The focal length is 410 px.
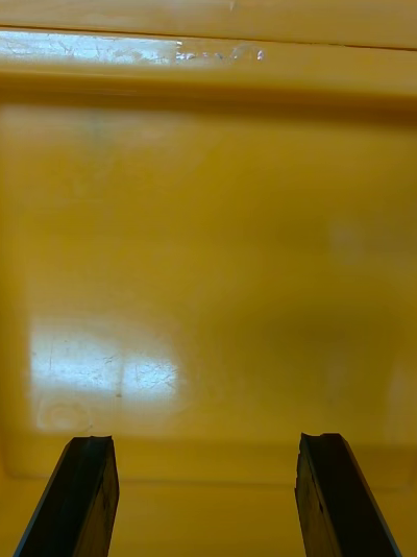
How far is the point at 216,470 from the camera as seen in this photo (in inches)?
11.98

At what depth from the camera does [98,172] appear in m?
0.221

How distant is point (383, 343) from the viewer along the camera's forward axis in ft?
0.860

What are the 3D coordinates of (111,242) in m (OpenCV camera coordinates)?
(-0.056, -0.021, 0.237)

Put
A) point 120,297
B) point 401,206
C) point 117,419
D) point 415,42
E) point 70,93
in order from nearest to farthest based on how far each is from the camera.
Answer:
1. point 415,42
2. point 70,93
3. point 401,206
4. point 120,297
5. point 117,419

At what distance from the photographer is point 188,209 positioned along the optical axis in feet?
0.751

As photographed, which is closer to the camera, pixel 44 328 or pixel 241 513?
pixel 44 328

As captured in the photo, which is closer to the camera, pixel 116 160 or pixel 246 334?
pixel 116 160

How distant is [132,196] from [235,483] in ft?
0.726

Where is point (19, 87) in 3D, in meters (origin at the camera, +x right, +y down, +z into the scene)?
(-0.079, -0.080, 0.166)

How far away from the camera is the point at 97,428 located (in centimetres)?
29.0

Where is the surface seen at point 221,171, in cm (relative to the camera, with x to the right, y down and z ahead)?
(0.7, -5.8, 22.0)

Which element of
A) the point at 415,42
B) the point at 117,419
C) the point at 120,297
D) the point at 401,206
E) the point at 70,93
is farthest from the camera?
the point at 117,419

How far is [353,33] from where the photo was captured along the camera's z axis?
13.8 cm

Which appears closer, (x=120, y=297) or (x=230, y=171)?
(x=230, y=171)

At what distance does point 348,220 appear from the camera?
23.1 centimetres

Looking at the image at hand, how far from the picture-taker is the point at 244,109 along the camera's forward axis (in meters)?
0.207

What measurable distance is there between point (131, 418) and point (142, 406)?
0.043 ft

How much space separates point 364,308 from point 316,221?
65mm

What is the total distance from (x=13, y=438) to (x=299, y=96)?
0.949ft

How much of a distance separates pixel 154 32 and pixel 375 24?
78 mm

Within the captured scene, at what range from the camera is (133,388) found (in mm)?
277

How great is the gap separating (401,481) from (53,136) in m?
0.332
